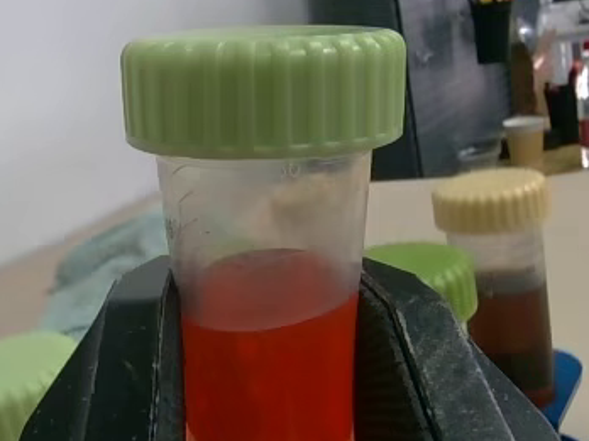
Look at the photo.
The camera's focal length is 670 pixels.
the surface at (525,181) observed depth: 22.1 cm
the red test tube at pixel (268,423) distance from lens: 8.3 cm
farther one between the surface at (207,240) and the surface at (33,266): the surface at (33,266)
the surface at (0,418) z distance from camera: 13.2 cm
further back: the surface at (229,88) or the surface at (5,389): the surface at (5,389)
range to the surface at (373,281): 8.6 cm
